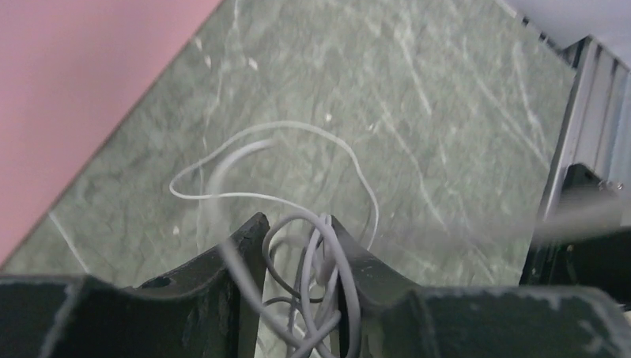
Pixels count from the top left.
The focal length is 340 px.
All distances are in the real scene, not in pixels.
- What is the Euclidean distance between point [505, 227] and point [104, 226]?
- About 30.4 centimeters.
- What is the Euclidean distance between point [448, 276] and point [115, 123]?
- About 25.5 centimeters.
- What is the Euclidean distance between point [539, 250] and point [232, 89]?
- About 29.3 centimeters.
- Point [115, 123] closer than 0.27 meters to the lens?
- Yep.
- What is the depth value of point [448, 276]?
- About 26.3 centimeters.
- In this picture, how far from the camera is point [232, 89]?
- About 23.7 centimeters.
